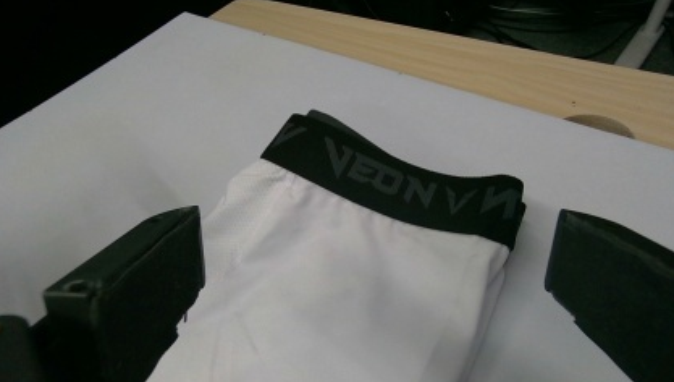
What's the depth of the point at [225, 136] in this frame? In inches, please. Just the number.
12.1
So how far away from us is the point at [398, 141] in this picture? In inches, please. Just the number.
10.0
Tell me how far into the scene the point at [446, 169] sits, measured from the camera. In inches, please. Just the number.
9.0
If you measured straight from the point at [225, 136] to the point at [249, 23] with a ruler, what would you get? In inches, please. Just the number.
10.9
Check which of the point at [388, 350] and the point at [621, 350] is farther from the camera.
point at [388, 350]
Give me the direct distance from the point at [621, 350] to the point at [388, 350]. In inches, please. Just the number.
4.5
